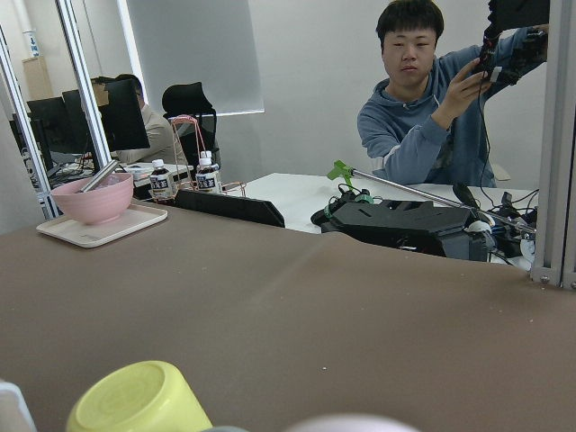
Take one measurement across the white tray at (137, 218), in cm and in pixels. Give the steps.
Actual size ≈ 26.6 cm
Edges: (52, 236), (165, 216)
Size in pixels = √((165 - 52)² + (236 - 216)²) = 115 px
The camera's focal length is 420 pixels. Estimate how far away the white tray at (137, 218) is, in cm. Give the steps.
Depth = focal length × actual size / size in pixels = 420 × 26.6 / 115 = 97.1 cm
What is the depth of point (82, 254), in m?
0.860
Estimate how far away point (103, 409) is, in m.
0.195
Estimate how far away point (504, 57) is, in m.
1.191
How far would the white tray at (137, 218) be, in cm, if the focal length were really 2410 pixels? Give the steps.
Depth = focal length × actual size / size in pixels = 2410 × 26.6 / 115 = 557.4 cm
